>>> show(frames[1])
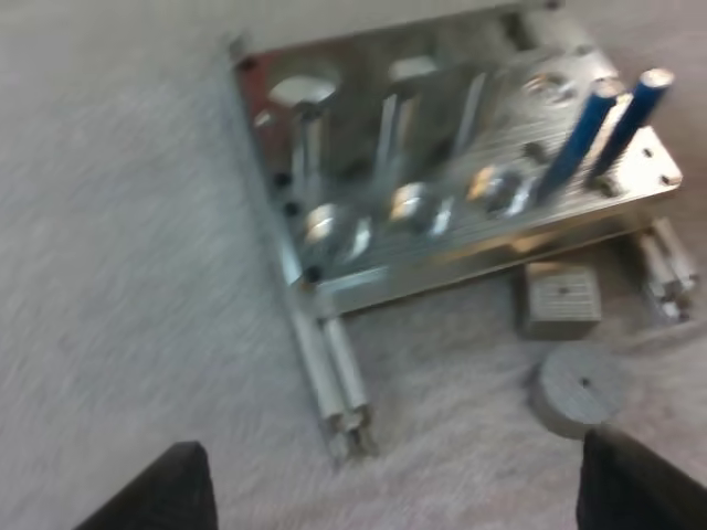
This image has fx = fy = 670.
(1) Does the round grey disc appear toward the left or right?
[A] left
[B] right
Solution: B
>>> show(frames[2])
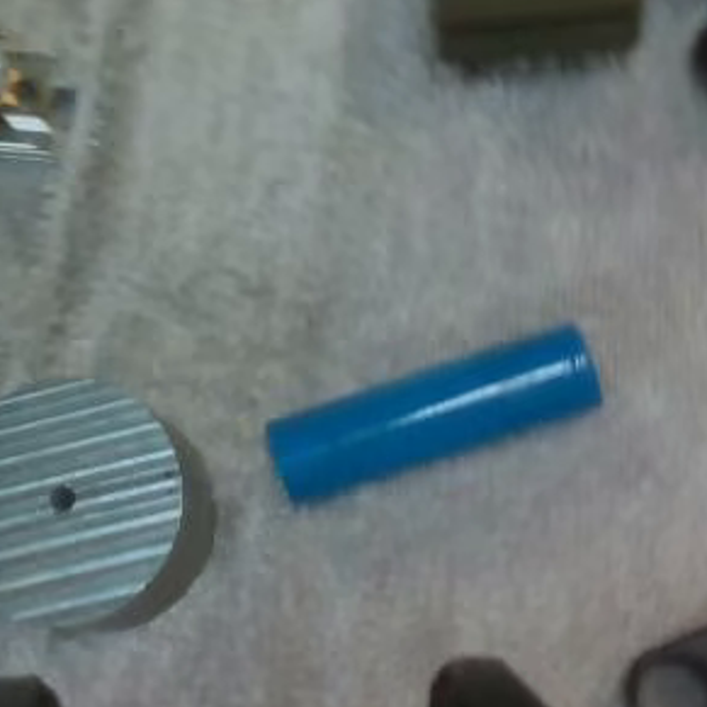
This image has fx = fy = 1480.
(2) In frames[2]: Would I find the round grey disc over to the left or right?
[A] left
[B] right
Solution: A
